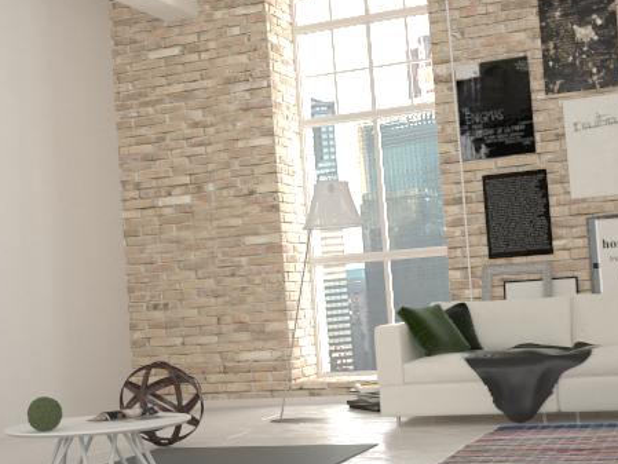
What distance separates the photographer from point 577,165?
386 inches

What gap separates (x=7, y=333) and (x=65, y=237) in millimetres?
1219

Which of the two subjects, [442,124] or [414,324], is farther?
[442,124]

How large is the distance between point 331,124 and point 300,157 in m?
0.41

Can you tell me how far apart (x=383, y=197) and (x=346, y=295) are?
0.95m

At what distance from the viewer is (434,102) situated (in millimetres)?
10941

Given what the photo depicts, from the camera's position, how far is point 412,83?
36.2 feet

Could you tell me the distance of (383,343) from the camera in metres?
8.13

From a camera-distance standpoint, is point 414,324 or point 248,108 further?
point 248,108

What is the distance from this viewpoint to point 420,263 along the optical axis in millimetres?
10953

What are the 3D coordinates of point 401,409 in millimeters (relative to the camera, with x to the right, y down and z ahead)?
(595, 1159, 8084)

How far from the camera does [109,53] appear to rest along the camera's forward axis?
11.3 meters

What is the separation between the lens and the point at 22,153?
972 centimetres

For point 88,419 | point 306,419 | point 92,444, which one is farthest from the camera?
point 306,419

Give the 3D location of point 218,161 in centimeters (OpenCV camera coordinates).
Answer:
(-81, -63, 1090)

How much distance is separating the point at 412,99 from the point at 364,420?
11.3 ft

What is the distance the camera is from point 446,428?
788cm

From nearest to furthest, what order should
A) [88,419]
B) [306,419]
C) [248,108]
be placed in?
[88,419]
[306,419]
[248,108]

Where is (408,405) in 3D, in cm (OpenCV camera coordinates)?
(64, 113, 807)

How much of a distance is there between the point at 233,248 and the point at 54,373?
1.97 metres

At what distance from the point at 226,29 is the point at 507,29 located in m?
2.48

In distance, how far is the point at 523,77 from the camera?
9.98 metres

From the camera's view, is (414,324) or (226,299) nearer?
(414,324)
